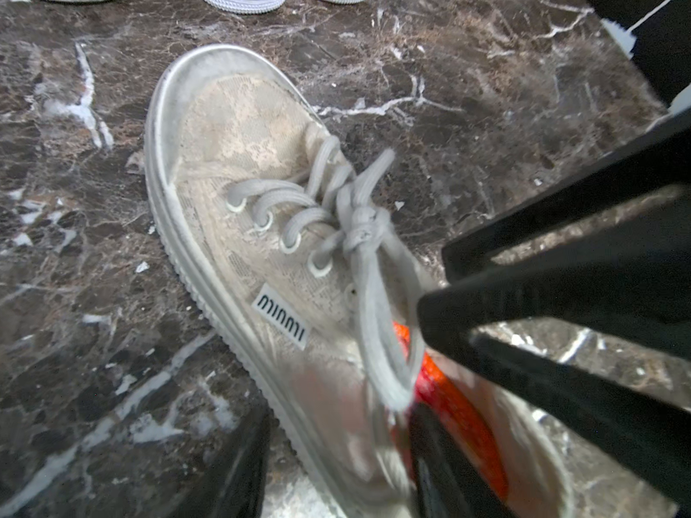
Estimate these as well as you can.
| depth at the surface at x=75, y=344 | 12.7 cm |
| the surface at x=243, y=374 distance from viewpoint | 14.6 cm |
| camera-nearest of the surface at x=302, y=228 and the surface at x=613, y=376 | The surface at x=302, y=228 |
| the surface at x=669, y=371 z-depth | 24.9 cm |
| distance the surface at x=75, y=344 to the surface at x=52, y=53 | 16.0 cm |
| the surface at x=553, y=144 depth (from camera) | 29.3 cm |
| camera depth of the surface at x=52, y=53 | 15.9 cm |
